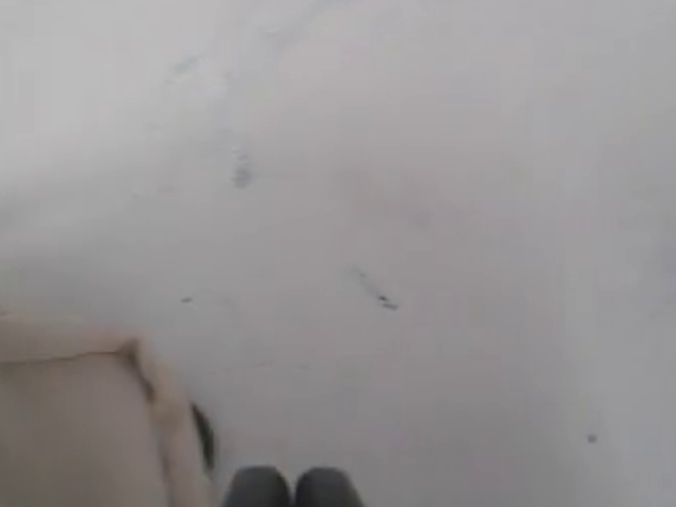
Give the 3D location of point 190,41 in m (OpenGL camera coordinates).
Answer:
(-0.056, 0.081, -0.377)

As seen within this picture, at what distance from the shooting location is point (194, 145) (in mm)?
367

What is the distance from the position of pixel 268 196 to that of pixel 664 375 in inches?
5.64

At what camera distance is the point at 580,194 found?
31.5 cm

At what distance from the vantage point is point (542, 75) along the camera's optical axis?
0.328m

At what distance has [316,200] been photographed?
34.5cm

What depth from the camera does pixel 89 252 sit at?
0.373 metres

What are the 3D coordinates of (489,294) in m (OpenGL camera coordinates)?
(0.048, -0.013, -0.318)

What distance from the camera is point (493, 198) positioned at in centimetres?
32.5

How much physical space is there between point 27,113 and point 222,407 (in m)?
0.151

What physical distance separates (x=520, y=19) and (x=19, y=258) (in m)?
0.207

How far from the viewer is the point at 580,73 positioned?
0.324 meters

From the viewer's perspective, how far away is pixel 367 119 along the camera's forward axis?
345 mm

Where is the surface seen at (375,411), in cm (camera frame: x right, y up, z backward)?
(1.2, -5.1, -32.3)

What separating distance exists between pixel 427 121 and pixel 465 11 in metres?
0.040

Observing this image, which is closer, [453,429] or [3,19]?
[453,429]

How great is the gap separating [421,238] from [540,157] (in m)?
0.045

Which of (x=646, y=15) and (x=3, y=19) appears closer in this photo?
(x=646, y=15)

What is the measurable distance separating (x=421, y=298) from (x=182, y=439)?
92 millimetres

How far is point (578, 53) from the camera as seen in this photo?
326mm

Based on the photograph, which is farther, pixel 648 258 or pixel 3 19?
pixel 3 19
